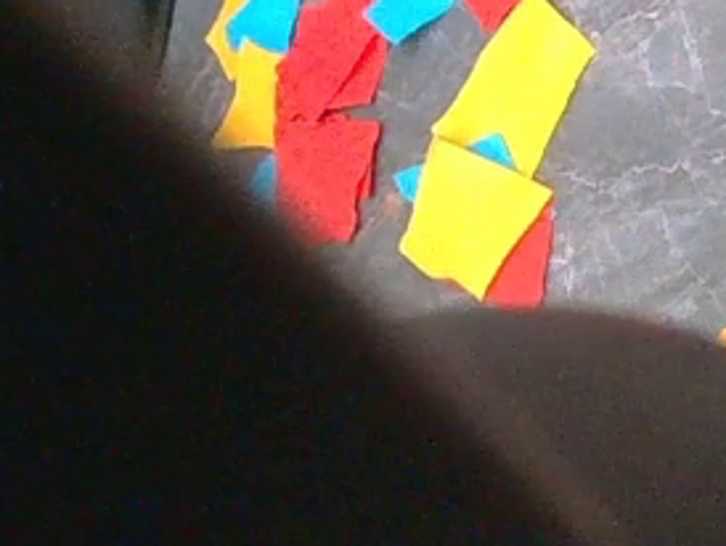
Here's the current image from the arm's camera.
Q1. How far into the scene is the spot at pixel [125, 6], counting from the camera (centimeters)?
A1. Approximately 50.9 cm.

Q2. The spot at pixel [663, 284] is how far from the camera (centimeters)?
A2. It's roughly 29.7 cm from the lens.

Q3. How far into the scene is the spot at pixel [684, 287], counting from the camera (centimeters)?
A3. The depth is 29.1 cm.

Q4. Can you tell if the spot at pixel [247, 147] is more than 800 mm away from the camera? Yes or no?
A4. no

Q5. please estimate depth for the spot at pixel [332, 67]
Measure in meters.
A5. About 0.421 m from the camera.

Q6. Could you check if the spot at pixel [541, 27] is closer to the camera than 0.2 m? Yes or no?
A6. no

